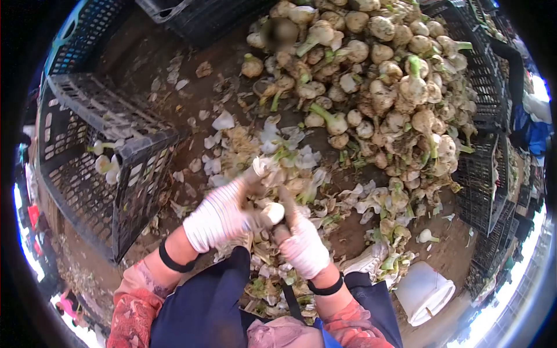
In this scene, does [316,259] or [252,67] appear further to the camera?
[252,67]

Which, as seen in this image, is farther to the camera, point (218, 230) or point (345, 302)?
point (345, 302)

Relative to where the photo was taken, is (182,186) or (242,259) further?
(182,186)

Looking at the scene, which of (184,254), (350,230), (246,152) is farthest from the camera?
(350,230)

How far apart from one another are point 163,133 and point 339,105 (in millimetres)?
421

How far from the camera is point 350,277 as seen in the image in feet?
1.63

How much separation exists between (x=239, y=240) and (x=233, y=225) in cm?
22.2

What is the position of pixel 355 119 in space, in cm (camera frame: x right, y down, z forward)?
(16.3, -14.0, 38.1)

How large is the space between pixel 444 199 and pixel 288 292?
2.394 ft

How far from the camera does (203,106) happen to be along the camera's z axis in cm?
40.0

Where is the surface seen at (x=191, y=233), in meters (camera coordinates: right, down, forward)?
(-0.141, 0.081, 0.228)

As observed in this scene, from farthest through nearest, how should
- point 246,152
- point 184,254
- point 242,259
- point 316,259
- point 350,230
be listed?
point 350,230 > point 246,152 > point 242,259 > point 316,259 > point 184,254

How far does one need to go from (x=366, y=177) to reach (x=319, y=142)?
0.18 metres

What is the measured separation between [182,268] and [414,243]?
0.79 meters

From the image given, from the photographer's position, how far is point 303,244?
26.4 cm

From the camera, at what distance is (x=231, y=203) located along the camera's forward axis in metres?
0.25

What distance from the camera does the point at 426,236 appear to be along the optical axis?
520mm

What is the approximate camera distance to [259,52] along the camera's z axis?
0.36 metres

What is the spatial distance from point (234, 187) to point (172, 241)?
0.453 ft

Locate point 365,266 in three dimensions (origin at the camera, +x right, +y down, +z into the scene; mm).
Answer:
(254, 283, 484)

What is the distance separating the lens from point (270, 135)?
0.43 m

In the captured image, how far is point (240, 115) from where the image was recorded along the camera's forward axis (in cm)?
42.0

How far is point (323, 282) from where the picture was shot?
268 millimetres
